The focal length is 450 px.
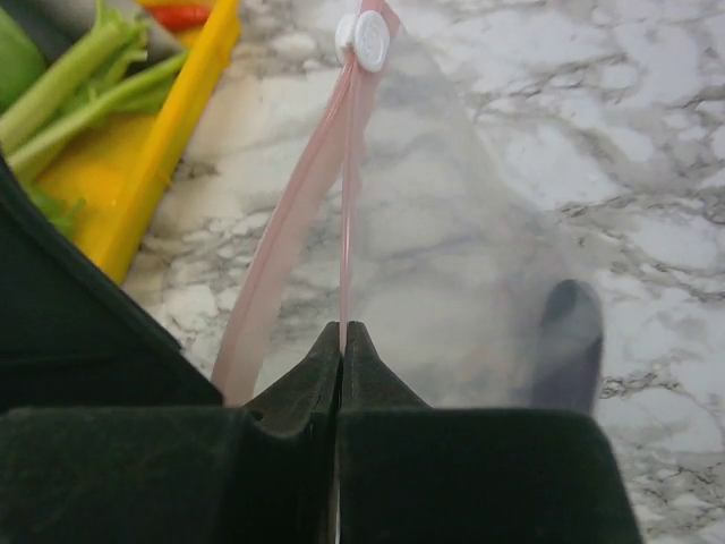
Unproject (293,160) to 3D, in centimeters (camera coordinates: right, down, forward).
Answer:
(-6.5, -10.3, 40.4)

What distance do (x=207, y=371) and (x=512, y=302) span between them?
0.26 m

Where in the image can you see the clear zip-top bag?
[454, 227]

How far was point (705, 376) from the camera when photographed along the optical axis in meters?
0.37

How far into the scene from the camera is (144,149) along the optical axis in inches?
13.21

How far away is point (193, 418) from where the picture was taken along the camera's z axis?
34 mm

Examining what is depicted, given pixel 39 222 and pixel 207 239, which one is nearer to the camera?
pixel 39 222

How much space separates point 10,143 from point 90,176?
59mm

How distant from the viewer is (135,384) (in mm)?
112

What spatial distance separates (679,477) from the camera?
0.36 meters

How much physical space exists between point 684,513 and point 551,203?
0.899 feet

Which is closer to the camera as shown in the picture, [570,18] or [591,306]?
[591,306]

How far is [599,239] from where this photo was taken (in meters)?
0.40

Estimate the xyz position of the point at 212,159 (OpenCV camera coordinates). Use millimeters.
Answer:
(-139, -104, 402)

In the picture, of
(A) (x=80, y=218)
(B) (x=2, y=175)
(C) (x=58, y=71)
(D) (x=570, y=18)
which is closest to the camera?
(B) (x=2, y=175)

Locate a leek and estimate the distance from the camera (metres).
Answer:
[79,79], 0.349 metres

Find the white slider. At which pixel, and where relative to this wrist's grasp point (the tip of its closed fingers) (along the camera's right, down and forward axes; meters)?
[365, 40], offset (0.006, -0.086, -0.024)

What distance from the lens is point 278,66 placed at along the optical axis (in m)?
0.42

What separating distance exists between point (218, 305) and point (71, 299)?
0.923 ft

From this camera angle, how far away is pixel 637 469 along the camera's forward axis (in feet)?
1.17
